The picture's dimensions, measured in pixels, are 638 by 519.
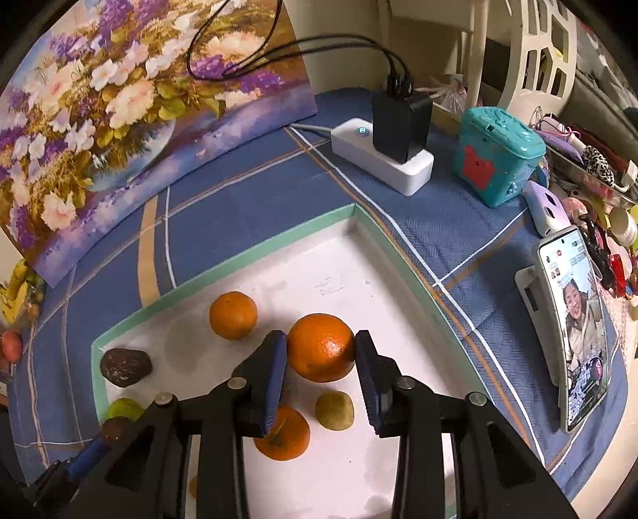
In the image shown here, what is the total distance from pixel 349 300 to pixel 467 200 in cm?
16.2

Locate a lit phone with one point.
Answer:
(574, 319)

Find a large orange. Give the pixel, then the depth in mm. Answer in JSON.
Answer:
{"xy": [321, 346], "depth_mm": 114}

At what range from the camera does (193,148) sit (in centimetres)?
27.5

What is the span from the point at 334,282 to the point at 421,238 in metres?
0.084

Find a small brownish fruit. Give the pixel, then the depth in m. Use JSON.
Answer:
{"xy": [334, 410], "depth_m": 0.127}

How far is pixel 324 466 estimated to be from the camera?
0.125 m

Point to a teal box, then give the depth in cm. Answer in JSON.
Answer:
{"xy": [494, 155], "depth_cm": 16.0}

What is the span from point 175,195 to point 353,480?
1.179 feet

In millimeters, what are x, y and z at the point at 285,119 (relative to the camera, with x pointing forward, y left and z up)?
(305, 47, 224)

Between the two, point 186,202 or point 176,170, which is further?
point 176,170

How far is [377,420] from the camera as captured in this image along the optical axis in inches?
2.69

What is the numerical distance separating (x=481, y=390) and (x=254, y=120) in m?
0.384

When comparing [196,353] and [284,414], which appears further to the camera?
[196,353]

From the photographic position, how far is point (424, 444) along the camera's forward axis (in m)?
0.049

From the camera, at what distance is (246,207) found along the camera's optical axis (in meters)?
0.237

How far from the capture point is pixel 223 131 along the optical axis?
279 millimetres

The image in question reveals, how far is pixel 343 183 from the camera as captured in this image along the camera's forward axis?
0.239m

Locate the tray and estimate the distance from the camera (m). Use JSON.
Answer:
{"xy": [255, 255], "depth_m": 0.184}

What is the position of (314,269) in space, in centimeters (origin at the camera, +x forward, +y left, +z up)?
(19.4, 0.3, 0.3)

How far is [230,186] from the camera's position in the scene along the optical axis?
0.260m

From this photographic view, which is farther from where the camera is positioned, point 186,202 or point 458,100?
point 458,100
